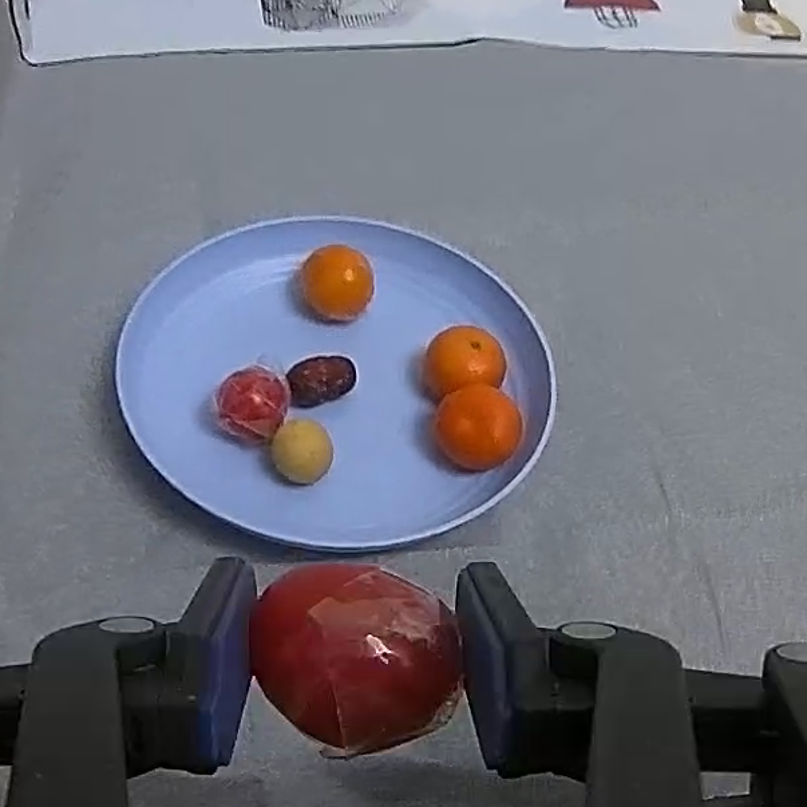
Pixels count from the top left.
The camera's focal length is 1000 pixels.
If someone said the red fruit located at (x=357, y=655) is nearer the camera than the orange located at (x=475, y=424), would they be wrong or right?
[A] wrong [B] right
Answer:
B
To centre the blue plate located at (x=224, y=311) in the photo, should the blue plate located at (x=224, y=311) be slid right or left, as seen from the camera?
[A] right [B] left
Answer:
A
To pan the camera from the orange located at (x=475, y=424) toward the dark date-like fruit located at (x=327, y=376), which way should it turn, left or right?
[A] right [B] left
Answer:
B
